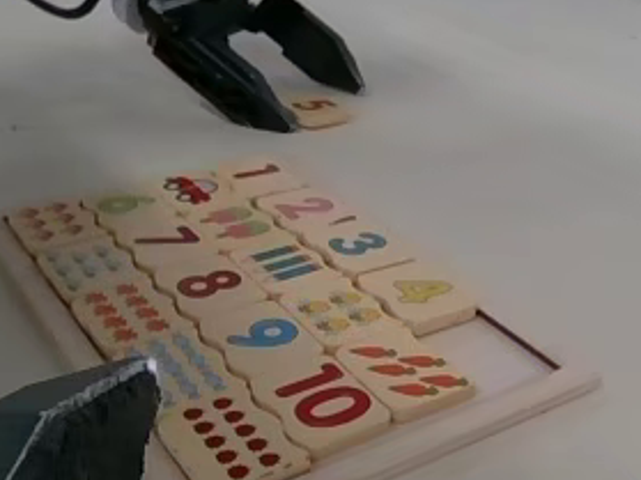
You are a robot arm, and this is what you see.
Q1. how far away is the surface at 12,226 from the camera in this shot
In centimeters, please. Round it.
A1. Approx. 34cm

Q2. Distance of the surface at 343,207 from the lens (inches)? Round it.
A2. Approx. 14in

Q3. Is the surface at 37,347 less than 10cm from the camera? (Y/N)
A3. N

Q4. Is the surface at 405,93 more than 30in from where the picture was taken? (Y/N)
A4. N

